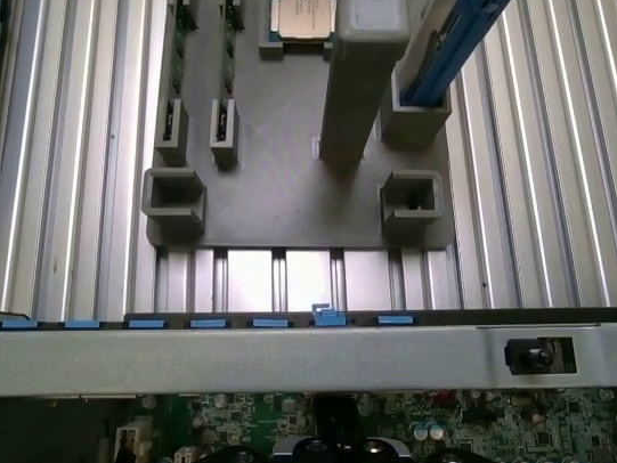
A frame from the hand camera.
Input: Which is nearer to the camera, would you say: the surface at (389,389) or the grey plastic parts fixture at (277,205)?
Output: the surface at (389,389)
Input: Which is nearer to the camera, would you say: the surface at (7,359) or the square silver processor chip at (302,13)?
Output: the surface at (7,359)
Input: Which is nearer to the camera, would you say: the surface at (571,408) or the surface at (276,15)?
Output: the surface at (571,408)
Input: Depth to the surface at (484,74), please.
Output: 350 millimetres
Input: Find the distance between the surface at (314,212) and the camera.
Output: 307 millimetres
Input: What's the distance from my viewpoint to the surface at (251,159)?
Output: 315 millimetres
